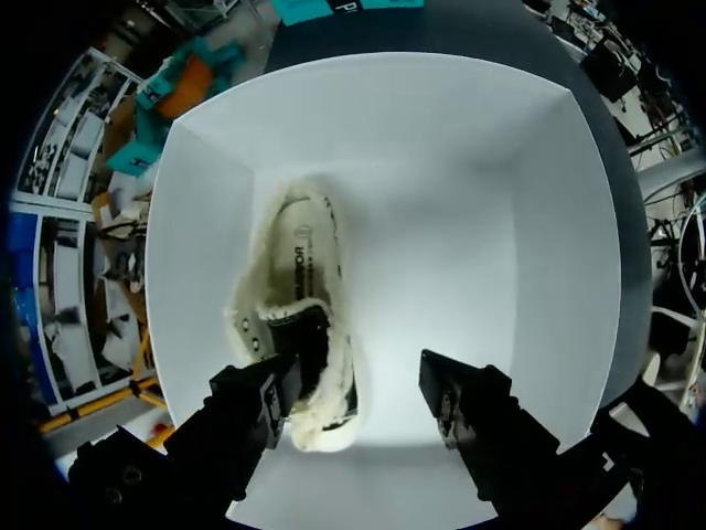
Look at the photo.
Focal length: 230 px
Prompt: how much further is pixel 460,146 than pixel 392,119 from the cam
Response: 30 mm

Prompt: farther from camera: pixel 549,183 than pixel 523,394?
Response: Nope

Prompt: what is distance of pixel 314,226 to the camera
Response: 202 mm

Prompt: Let me know the depth of pixel 533,187.
Response: 157 mm

Prompt: Range to pixel 321,235?
Response: 197 mm

Prompt: Using depth, how far is pixel 533,187 from pixel 321,235?
Response: 198 mm

